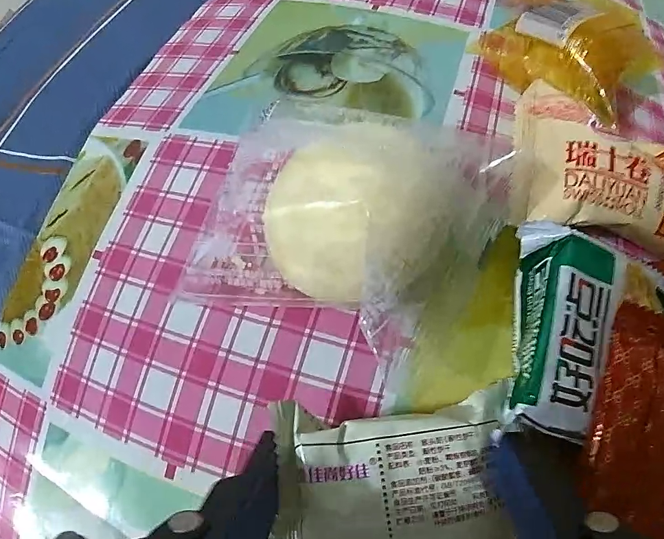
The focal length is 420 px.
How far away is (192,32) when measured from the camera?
0.702 ft

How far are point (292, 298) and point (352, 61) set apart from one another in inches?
4.97

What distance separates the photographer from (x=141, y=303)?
0.146 m

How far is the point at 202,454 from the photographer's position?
0.407 ft

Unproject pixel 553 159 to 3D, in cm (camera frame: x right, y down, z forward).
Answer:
(7.6, -4.1, 13.1)

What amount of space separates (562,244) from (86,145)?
215 mm

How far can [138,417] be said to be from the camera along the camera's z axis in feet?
0.425

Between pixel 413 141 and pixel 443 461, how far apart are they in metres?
0.089

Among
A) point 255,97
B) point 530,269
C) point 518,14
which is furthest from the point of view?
point 518,14

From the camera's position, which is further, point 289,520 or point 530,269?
point 530,269

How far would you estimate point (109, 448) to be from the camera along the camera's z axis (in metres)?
0.125

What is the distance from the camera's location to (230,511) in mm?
75

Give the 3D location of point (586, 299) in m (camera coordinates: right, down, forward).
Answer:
(0.076, 0.007, 0.111)

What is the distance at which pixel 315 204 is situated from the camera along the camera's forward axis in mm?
110

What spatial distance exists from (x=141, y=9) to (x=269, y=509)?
0.312m

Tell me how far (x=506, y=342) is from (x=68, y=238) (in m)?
0.184

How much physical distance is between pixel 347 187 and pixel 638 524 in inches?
5.12

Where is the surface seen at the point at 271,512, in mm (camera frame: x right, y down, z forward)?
(-16, 57, 88)

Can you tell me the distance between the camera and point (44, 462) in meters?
0.123

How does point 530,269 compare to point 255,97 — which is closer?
point 530,269

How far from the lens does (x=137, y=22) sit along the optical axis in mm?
229

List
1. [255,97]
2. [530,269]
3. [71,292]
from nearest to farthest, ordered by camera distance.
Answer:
[530,269] → [71,292] → [255,97]
